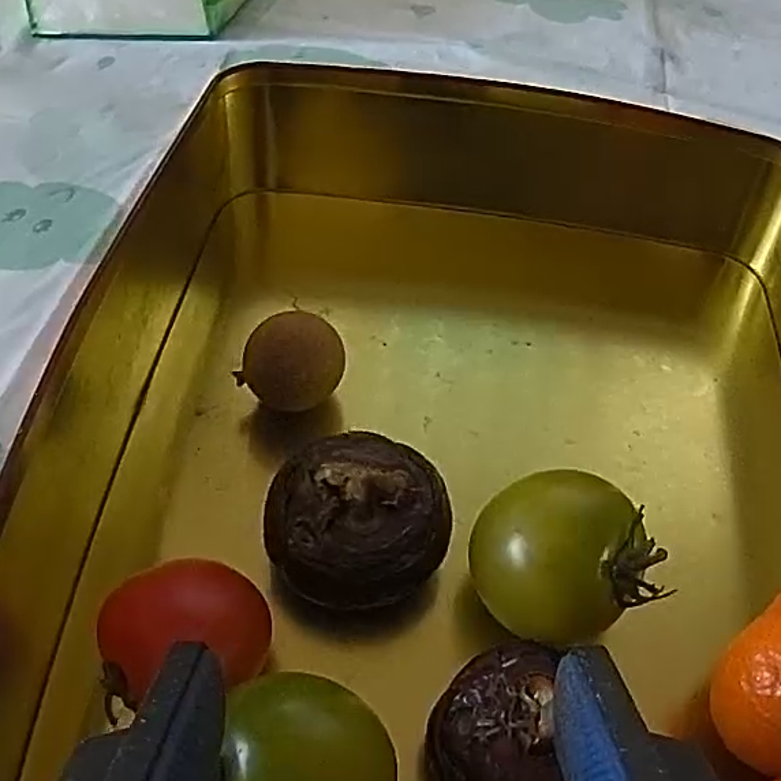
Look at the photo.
Toward the red tomato at 179,601, the small brown fruit at 294,354 must move in the image in this vertical direction: down.
To sit at the horizontal centre of the frame, the red tomato at 179,601 should move right.
Since the red tomato at 179,601 won't move, the green tomato at 309,761 must go to the left in the image to meet it.
